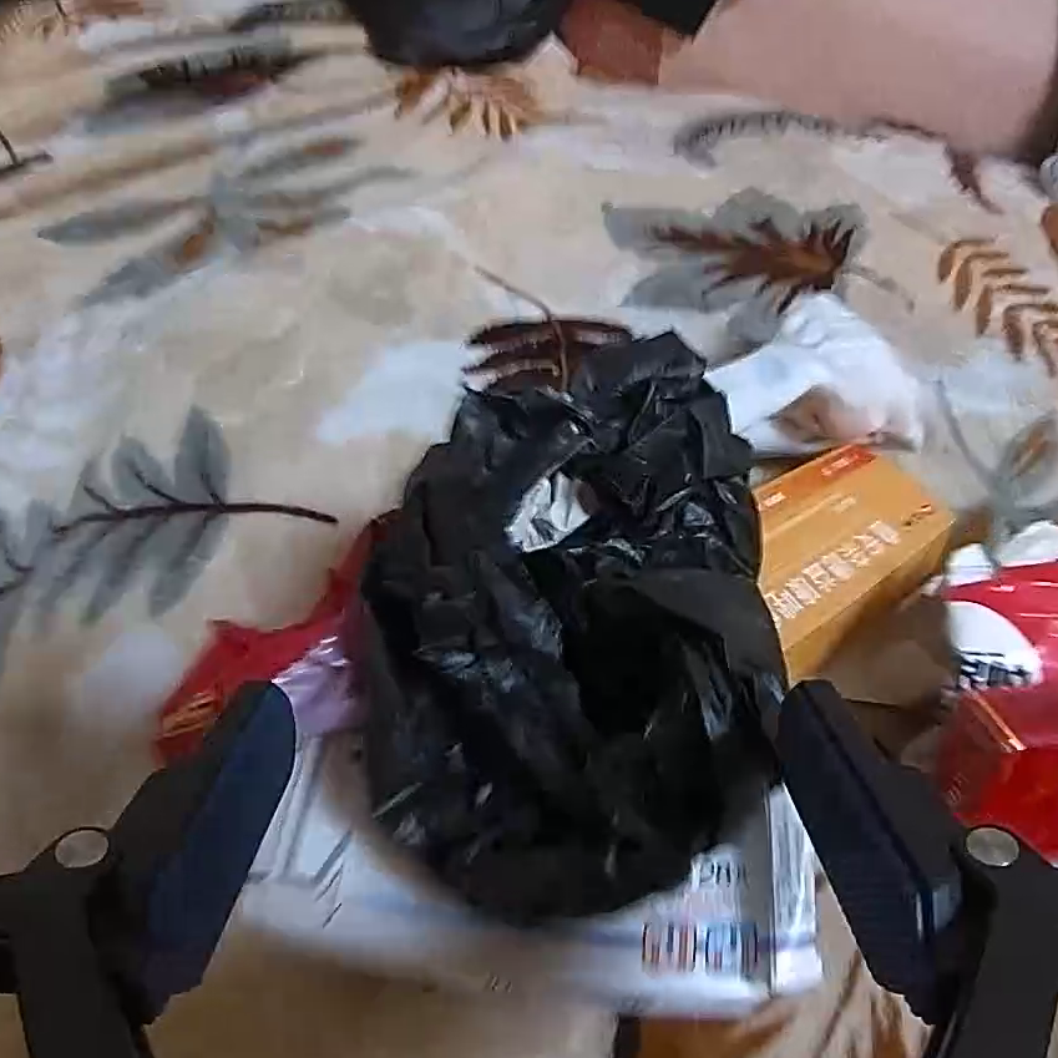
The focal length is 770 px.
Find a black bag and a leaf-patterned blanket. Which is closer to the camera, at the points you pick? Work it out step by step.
Black bag: pixel (573, 704), depth ≈ 12.9 cm
Leaf-patterned blanket: pixel (67, 368), depth ≈ 23.7 cm
Depths: 12.9 < 23.7
Answer: black bag
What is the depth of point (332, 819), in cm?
14.8
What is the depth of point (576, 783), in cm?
12.3
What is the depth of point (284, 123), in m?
0.36
